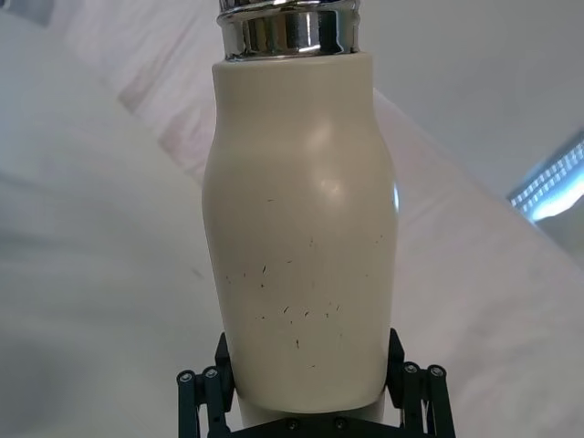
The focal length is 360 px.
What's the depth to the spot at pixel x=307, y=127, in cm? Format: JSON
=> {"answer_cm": 9.7}
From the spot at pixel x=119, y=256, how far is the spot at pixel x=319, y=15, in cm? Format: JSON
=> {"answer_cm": 33.3}
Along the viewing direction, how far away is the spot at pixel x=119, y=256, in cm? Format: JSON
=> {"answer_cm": 35.8}
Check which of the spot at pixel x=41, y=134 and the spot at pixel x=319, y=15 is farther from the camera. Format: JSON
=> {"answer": "spot at pixel x=41, y=134"}
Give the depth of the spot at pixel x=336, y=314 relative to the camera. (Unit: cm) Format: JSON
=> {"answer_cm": 11.6}
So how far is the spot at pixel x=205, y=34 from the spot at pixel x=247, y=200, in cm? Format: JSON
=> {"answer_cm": 65.2}
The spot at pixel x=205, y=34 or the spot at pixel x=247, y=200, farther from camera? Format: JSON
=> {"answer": "spot at pixel x=205, y=34"}
